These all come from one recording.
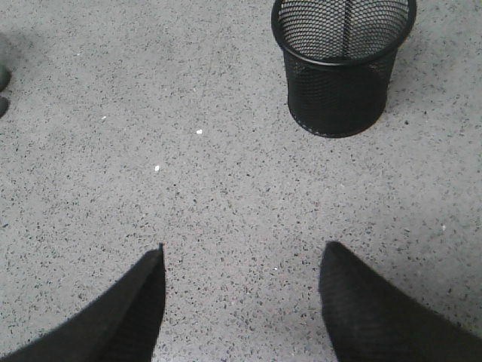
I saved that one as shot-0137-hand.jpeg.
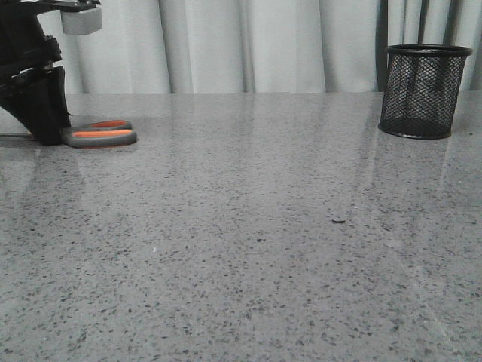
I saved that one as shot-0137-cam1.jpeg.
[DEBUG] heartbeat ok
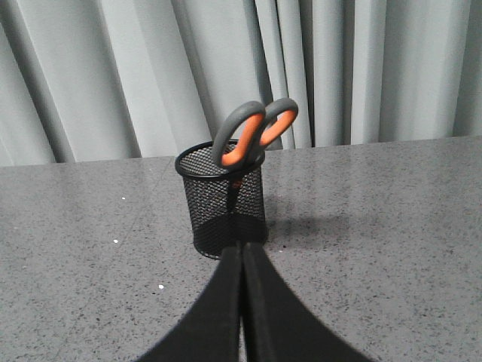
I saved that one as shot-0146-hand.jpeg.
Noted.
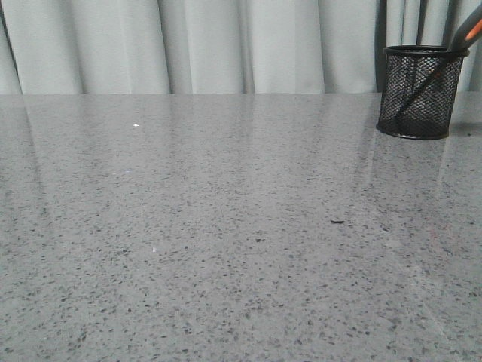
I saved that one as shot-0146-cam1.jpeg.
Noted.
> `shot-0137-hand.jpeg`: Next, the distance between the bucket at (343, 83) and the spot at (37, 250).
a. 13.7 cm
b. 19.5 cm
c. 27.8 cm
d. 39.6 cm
c
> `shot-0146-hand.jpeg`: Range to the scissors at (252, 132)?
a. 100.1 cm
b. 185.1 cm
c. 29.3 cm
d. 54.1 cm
c
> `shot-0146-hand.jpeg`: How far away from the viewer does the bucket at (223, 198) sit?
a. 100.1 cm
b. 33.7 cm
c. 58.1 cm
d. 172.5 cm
b
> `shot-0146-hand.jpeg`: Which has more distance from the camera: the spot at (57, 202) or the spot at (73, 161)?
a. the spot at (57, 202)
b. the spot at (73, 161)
b
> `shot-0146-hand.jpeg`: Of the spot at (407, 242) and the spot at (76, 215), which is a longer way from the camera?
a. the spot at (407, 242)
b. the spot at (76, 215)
b
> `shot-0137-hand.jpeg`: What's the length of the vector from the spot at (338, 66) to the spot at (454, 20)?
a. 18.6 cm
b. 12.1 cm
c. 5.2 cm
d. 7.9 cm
a
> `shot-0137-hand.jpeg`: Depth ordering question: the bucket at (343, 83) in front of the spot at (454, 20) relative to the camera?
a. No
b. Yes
b
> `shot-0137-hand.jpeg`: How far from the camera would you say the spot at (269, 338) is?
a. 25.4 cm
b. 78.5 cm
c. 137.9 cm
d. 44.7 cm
a
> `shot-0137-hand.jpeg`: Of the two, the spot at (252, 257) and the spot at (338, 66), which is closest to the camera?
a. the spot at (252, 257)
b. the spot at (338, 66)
b
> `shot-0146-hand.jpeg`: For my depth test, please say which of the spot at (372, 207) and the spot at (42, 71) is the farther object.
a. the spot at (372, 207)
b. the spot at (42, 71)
b
